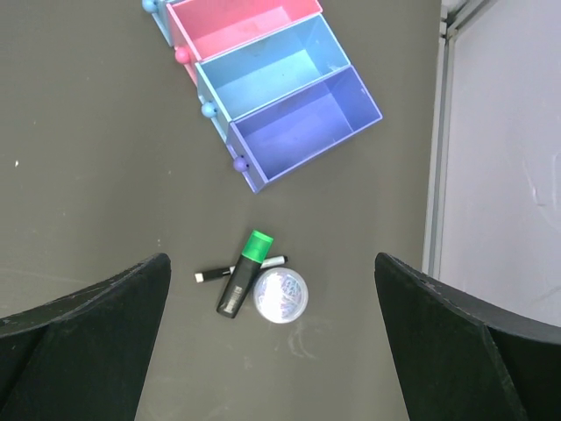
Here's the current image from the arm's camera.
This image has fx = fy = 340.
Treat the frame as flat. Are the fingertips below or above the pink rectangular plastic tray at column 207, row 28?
Below
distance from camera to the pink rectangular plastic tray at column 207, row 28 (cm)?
Approx. 43.9 cm
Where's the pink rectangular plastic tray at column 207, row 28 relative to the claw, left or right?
Left
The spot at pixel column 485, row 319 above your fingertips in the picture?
No
